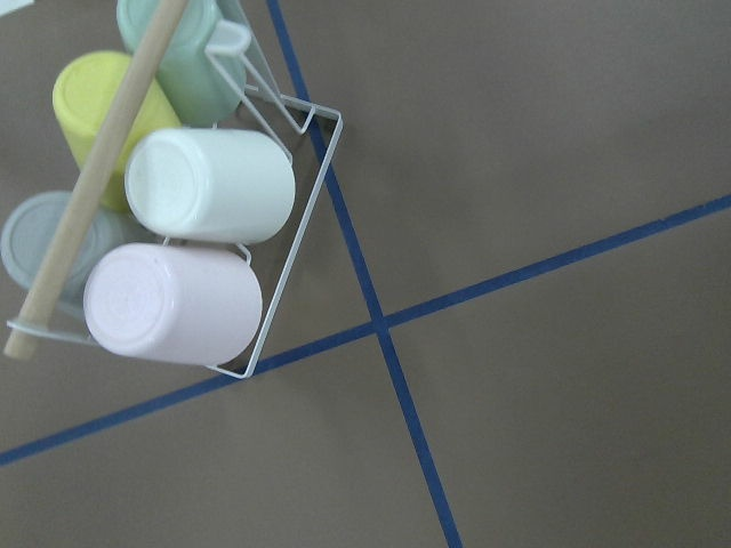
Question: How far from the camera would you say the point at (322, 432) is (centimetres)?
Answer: Around 40.7 cm.

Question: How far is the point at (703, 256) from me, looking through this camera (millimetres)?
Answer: Around 404 mm.

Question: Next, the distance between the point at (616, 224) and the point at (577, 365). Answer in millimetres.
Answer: Around 115 mm.

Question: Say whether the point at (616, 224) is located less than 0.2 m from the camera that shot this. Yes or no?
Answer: No.

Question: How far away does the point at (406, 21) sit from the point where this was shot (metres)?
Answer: Around 0.465 m.

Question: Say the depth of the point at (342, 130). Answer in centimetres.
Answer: Around 45.3 cm.

